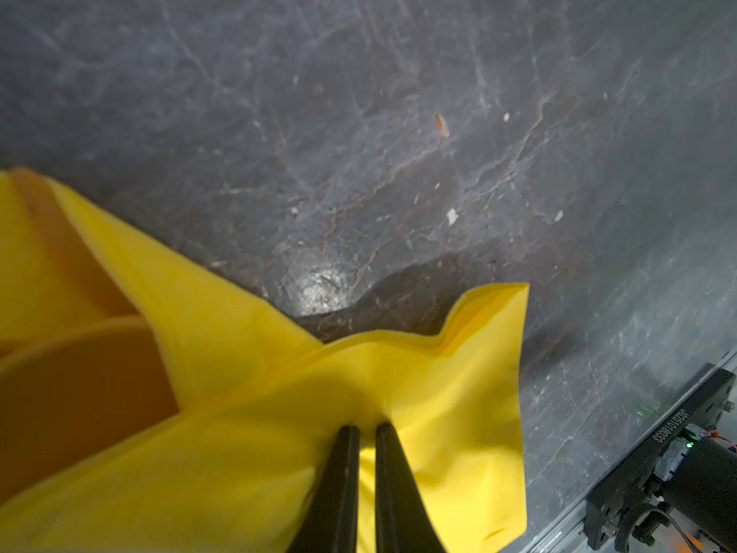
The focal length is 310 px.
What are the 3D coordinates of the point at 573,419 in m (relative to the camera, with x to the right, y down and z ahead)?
(0.119, 0.077, 0.184)

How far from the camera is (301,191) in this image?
7.3cm

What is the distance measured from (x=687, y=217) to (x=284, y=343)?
0.22 meters

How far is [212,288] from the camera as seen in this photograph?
0.07 metres

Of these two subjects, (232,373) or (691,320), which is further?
(691,320)

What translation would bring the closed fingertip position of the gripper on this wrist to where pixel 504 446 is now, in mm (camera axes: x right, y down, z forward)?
(57, 16, 32)

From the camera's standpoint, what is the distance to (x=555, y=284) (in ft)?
0.43

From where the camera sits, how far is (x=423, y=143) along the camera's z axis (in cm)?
8.3

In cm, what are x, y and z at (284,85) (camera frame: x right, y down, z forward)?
(-1.8, -3.8, 6.4)

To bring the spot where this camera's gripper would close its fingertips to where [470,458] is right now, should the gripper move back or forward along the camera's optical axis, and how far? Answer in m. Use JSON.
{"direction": "forward", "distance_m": 0.026}

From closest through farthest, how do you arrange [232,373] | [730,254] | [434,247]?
[232,373] < [434,247] < [730,254]

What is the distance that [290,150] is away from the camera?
0.226ft

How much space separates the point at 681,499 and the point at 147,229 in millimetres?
392

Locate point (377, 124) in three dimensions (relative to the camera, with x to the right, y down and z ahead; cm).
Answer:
(0.2, -3.6, 7.6)

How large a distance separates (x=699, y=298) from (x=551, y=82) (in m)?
0.22

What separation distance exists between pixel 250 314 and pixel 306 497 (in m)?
0.06

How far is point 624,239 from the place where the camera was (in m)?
0.15

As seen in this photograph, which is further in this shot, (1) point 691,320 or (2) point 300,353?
(1) point 691,320

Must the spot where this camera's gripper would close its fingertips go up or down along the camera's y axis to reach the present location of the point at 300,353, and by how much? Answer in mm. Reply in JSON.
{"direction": "up", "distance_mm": 29}

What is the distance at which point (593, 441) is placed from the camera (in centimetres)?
20.9

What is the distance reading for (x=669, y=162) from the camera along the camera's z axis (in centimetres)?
14.3

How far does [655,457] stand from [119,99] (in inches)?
14.96

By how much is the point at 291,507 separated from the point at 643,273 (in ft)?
0.64

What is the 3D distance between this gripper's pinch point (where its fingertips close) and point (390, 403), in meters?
0.01

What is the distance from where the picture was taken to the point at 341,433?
0.09 m

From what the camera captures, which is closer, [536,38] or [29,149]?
[29,149]

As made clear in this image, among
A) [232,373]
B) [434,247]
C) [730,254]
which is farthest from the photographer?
[730,254]
